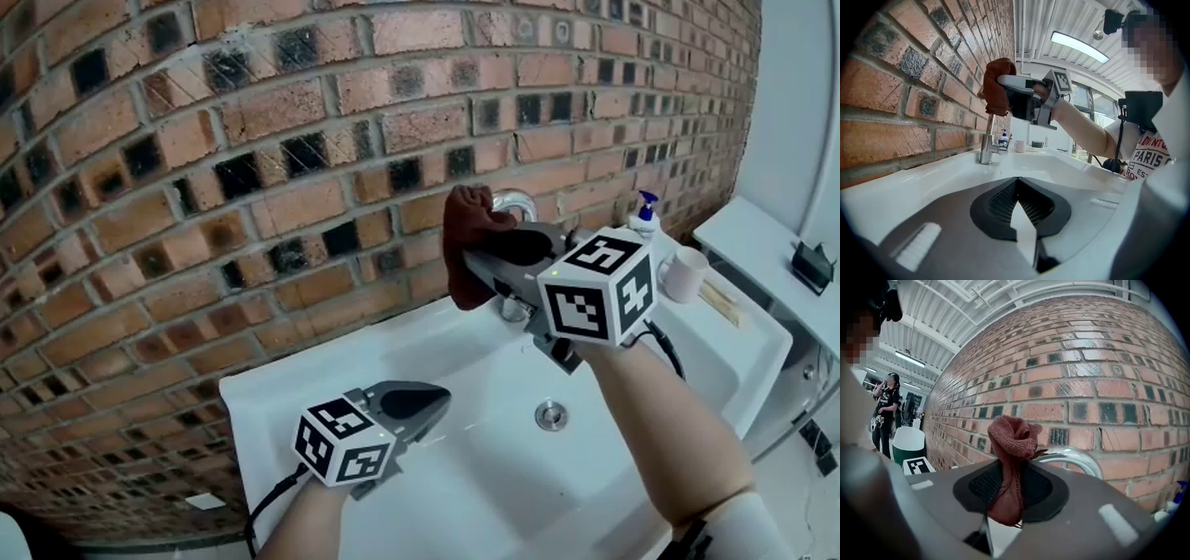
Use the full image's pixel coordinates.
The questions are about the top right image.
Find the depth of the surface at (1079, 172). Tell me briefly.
Its depth is about 30.8 cm.

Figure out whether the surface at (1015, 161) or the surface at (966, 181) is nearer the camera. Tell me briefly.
I'd say the surface at (966, 181).

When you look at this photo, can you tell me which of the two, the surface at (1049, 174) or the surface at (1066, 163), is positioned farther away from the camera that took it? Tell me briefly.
Farther: the surface at (1049, 174)

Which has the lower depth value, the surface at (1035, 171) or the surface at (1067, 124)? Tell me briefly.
The surface at (1067, 124) is nearer the lens.

